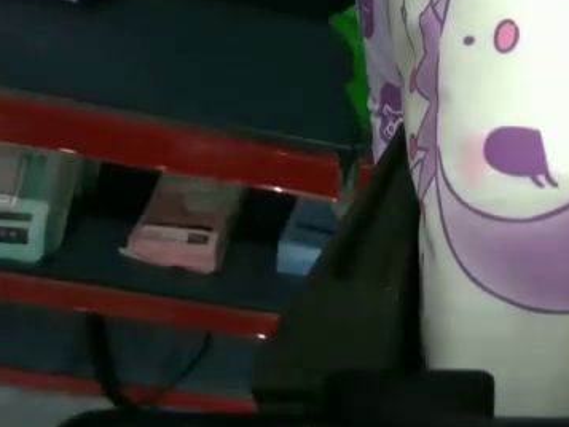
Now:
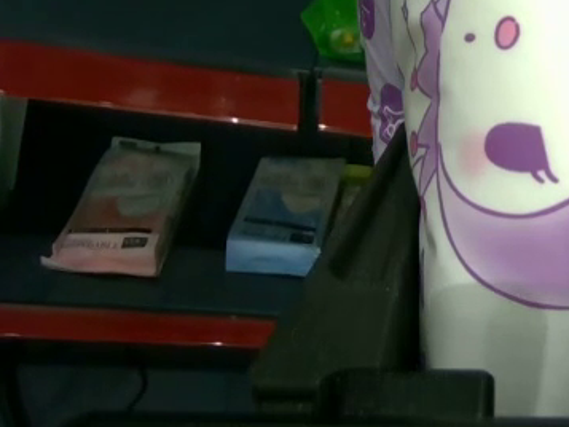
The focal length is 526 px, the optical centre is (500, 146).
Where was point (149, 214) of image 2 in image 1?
[211, 212]
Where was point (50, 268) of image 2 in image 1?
[126, 257]
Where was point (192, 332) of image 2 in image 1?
[244, 325]
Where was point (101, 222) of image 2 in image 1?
[170, 216]
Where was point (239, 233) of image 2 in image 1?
[290, 238]
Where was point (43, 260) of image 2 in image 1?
[121, 250]
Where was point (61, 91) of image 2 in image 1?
[126, 157]
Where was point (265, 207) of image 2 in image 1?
[315, 213]
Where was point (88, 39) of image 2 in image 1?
[150, 112]
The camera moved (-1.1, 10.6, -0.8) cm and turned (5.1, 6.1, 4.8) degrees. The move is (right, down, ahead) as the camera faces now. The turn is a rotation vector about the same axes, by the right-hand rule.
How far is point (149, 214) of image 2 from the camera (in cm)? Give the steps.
In image 1: (211, 212)
Lens distortion: small
With the camera's turn undone = (211, 212) rotated by (-5.1, -6.1, -4.8) degrees = (136, 295)
Parallax in y = 295 - 214 = 81 px
Pixels from centre = 295 - 146 = 149 px
Depth = (focal length · move down - pixels from centre · move ahead) / parallax = (526 · 10.6 - 149 · (-0.8)) / 81 = (5575.6 - (-119.2)) / 81 = 5694.8 / 81 = 70.3 cm
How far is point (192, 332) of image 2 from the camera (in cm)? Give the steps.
In image 1: (244, 325)
Lens distortion: small
With the camera's turn undone = (244, 325) rotated by (-5.1, -6.1, -4.8) degrees = (179, 418)
Parallax in y = 418 - 332 = 86 px
Pixels from centre = 418 - 146 = 272 px
Depth = (focal length · move down - pixels from centre · move ahead) / parallax = (526 · 10.6 - 272 · (-0.8)) / 86 = (5575.6 - (-217.6)) / 86 = 5793.2 / 86 = 67.4 cm
